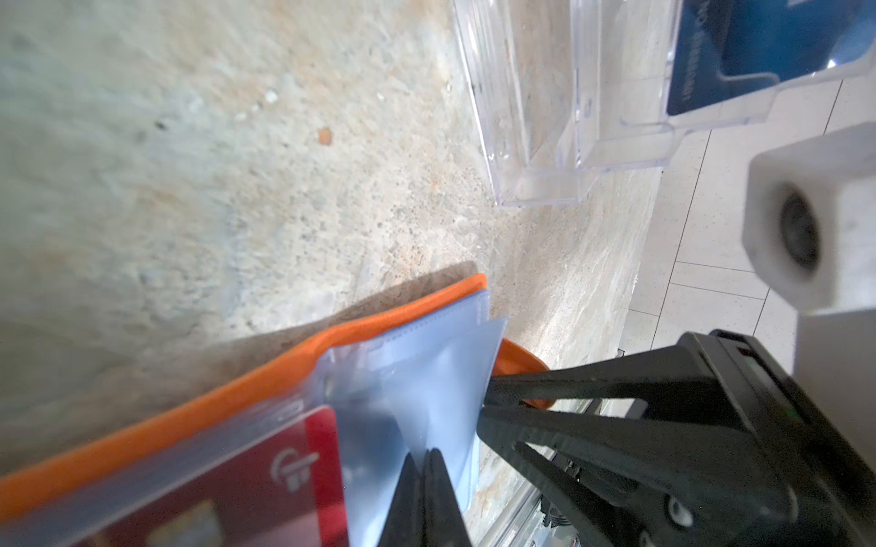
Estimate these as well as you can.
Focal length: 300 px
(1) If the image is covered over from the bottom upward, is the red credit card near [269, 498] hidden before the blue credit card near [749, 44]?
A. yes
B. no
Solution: A. yes
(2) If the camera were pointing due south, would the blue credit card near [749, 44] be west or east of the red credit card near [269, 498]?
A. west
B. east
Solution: A. west
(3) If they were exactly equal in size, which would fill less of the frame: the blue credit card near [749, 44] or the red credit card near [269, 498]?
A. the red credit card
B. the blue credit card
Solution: B. the blue credit card
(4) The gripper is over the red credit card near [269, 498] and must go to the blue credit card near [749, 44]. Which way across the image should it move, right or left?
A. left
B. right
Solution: B. right
